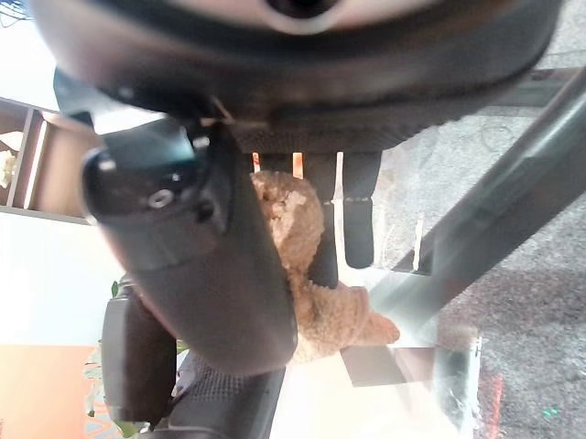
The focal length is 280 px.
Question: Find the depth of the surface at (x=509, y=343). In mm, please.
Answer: Somewhere near 458 mm.

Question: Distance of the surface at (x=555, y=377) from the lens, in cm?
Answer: The depth is 39.1 cm.

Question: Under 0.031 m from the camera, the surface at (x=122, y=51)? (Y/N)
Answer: N

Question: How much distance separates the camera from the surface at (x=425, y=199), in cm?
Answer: About 69.2 cm.

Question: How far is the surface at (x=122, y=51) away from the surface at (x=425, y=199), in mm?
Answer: roughly 738 mm

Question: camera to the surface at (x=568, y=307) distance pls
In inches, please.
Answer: The depth is 15.8 in.

